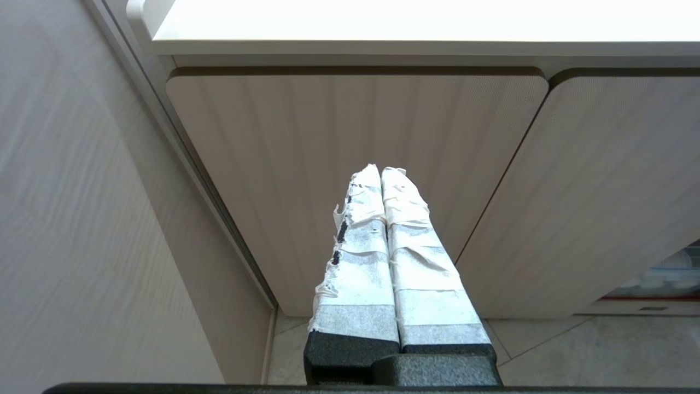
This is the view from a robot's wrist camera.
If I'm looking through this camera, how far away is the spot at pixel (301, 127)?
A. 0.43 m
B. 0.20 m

A

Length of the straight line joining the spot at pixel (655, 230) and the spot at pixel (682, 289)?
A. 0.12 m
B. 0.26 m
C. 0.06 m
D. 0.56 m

D

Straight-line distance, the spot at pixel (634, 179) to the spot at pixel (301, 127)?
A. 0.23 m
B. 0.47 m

B

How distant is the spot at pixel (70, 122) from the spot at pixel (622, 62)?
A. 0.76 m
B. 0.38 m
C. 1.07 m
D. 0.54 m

D

